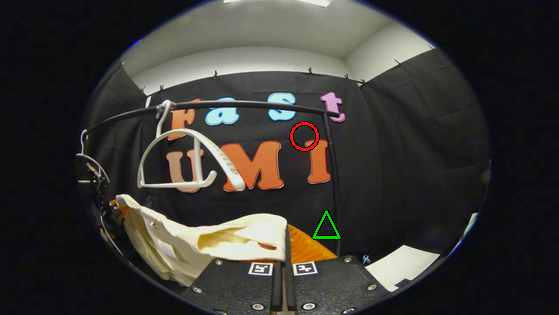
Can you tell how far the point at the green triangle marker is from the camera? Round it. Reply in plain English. That's 88 centimeters.
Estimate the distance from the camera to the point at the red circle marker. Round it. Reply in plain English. 90 centimeters or so.
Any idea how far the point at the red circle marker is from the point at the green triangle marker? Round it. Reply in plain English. ~72 centimeters
